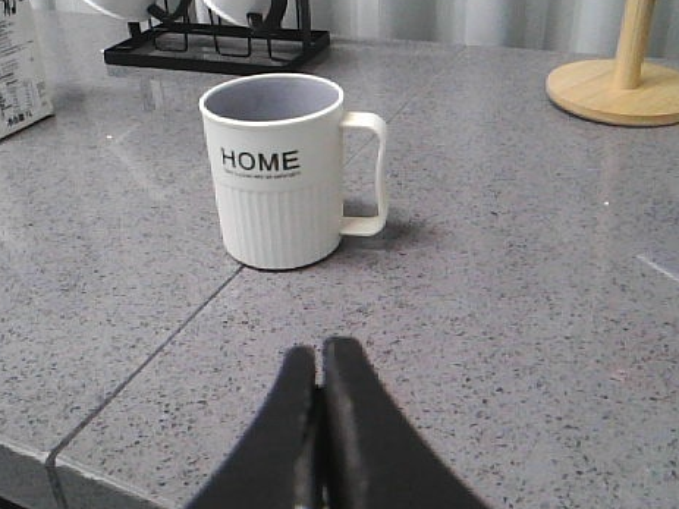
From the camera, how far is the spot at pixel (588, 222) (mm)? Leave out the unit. 463
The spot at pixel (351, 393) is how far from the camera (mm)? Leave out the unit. 96
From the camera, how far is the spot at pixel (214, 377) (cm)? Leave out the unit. 35.5
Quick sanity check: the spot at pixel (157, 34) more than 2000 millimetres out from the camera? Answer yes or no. no
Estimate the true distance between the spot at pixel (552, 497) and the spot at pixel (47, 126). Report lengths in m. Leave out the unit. 0.527
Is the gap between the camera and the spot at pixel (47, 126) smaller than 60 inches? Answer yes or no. yes
